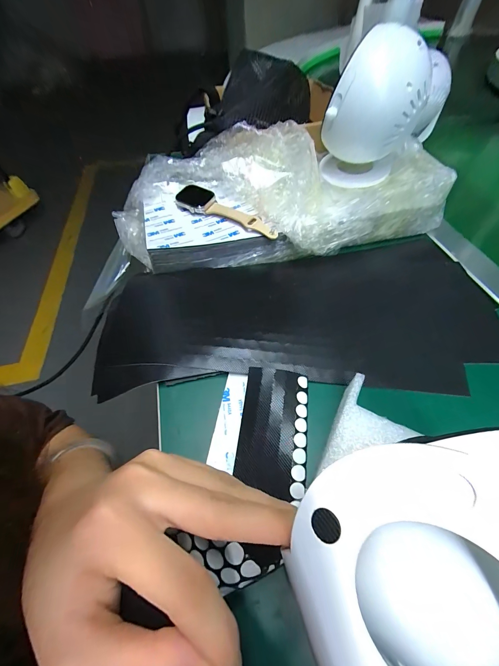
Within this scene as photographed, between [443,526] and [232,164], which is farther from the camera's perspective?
[232,164]

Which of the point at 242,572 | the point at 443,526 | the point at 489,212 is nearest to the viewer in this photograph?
the point at 443,526

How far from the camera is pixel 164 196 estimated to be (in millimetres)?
327

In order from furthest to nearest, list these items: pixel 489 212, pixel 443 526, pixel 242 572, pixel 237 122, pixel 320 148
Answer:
pixel 489 212
pixel 320 148
pixel 237 122
pixel 242 572
pixel 443 526

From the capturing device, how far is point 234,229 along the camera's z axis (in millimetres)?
298

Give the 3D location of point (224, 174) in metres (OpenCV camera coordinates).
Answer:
(-0.029, -0.183, 0.309)

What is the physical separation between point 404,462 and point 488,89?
1141 mm

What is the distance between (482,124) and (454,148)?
74 mm

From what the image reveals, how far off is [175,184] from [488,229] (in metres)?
0.77

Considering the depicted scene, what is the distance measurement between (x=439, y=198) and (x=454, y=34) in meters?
1.74

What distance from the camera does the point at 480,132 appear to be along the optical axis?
722 mm

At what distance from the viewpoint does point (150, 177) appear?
0.33 meters

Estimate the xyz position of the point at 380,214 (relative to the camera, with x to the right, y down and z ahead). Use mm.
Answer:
(146, -132, 298)

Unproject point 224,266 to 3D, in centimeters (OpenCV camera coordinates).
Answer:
(-2.8, -7.7, 30.9)

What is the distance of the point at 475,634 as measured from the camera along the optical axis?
7.7cm

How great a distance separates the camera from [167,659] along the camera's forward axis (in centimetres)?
8.9

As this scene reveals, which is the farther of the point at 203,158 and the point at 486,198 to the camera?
the point at 486,198

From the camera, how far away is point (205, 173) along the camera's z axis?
32.8cm

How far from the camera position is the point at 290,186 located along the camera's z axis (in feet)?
0.95

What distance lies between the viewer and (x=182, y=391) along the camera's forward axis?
236 mm

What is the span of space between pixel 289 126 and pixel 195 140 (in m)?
0.12

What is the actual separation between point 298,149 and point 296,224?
103mm

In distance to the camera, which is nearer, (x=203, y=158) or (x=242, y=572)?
(x=242, y=572)
